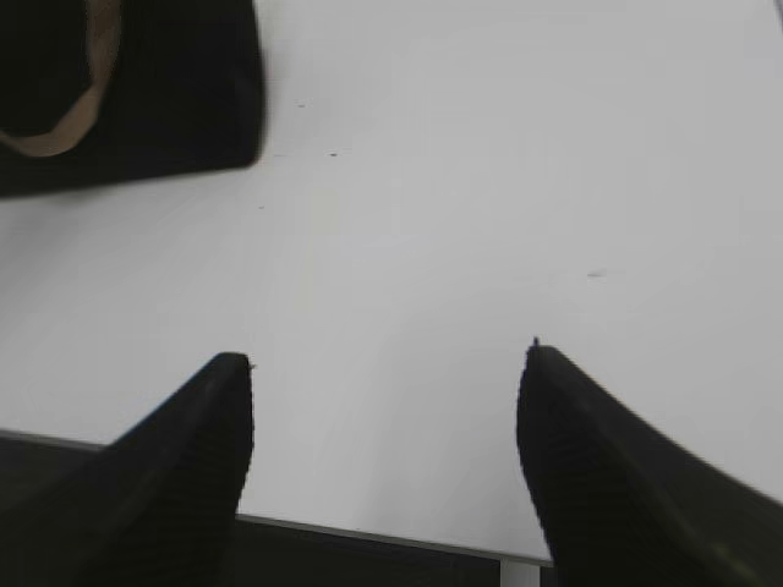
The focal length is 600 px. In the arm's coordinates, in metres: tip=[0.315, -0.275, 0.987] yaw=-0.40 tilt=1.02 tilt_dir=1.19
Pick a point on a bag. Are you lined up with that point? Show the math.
Bag: at (148, 86)
Going straight down, the gripper lands at: (392, 570)
Offset right in the image ≈ -0.163 m
Offset up in the image ≈ 0.295 m
Image right, in the arm's axes = (cos(yaw), sin(yaw)) = (cos(-0.40), sin(-0.40)) = (0.921, -0.389)
Image up, in the arm's axes = (-sin(yaw), cos(yaw)) = (0.389, 0.921)
Move = offset right × image right + offset up × image up = -0.163 × (0.921, -0.389) + 0.295 × (0.389, 0.921) = (-0.035, 0.335) m
New position = tip + move = (0.315, -0.275) + (-0.035, 0.335) = (0.280, 0.060) m
Length of the move = √((-0.035)² + 0.335²) = 0.337 m
Lined up (within 0.02 m)? 0.337 ≥ 0.02, so no
